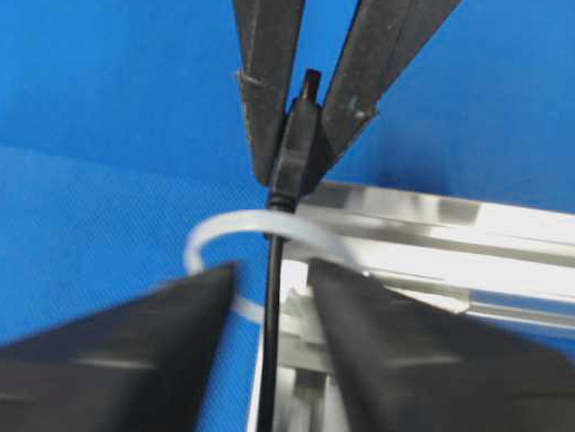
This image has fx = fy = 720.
Pixel <333, 25> sits 0.29 m from the camera.
Going straight from pixel <355, 70> to pixel <333, 25> covers 0.16 m.
In camera coordinates, pixel <196, 65> has a depth of 0.28 m.
Looking through the camera, pixel <134, 123> is about 0.26 m away.
